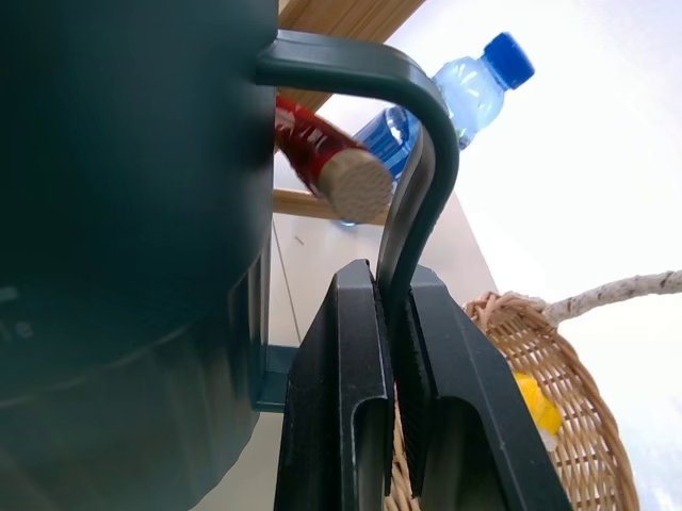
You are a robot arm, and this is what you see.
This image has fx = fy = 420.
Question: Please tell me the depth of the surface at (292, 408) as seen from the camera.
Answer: 6.1 centimeters

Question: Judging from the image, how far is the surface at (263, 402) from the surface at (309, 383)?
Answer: 5.1 centimeters

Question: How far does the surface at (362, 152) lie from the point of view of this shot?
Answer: 11.4 centimeters

